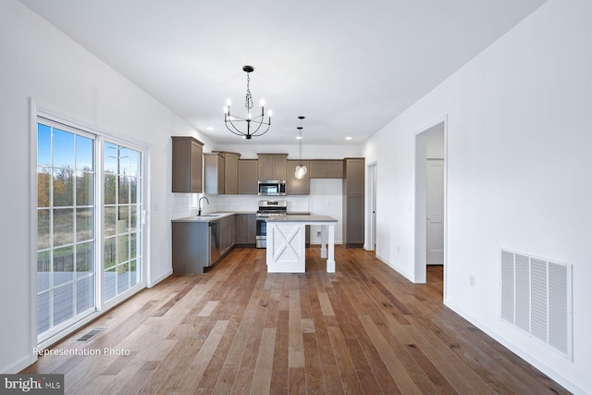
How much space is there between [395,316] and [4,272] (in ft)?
11.3

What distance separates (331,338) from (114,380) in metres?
1.74

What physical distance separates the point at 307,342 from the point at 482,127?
2.66 metres

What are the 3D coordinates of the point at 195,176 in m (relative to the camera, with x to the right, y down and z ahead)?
(-1.80, -0.38, 5.28)

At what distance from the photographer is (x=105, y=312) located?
3279 mm

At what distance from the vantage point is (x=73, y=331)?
2795 mm

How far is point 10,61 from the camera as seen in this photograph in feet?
6.98

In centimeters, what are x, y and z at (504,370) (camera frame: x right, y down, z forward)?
(158, 131, 223)

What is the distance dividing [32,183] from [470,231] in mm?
4050

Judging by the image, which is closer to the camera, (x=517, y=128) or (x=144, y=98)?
(x=517, y=128)

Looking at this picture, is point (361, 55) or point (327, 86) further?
point (327, 86)

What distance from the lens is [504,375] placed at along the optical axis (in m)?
2.17

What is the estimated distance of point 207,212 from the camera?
6.98m

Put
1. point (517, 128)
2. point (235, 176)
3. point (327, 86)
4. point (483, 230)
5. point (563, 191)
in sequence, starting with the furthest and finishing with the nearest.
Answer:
point (235, 176) > point (327, 86) > point (483, 230) > point (517, 128) > point (563, 191)

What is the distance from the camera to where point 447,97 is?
357 centimetres

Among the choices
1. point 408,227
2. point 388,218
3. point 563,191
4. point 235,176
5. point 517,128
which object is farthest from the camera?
point 235,176

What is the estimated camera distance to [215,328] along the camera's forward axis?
9.52 feet

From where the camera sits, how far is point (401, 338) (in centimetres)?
274

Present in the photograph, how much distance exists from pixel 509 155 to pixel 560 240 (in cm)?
82

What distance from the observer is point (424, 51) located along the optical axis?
288 centimetres

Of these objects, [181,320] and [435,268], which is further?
[435,268]

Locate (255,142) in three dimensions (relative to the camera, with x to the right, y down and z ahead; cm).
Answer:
(-107, -145, 780)

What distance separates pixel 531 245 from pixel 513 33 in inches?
70.1
